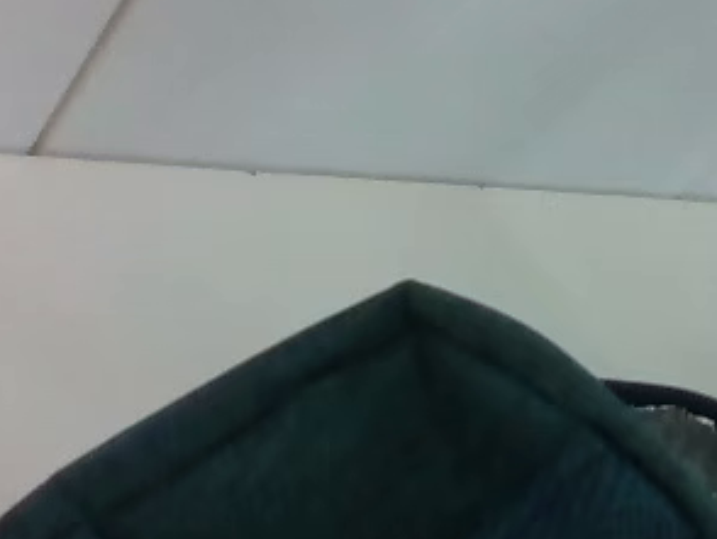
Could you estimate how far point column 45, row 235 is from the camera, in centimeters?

46.4 centimeters

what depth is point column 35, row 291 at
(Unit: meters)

0.444 meters

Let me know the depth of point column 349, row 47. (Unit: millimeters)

517 millimeters

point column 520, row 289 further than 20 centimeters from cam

yes

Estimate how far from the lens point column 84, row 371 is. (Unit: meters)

0.434 meters

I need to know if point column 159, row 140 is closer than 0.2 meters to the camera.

no

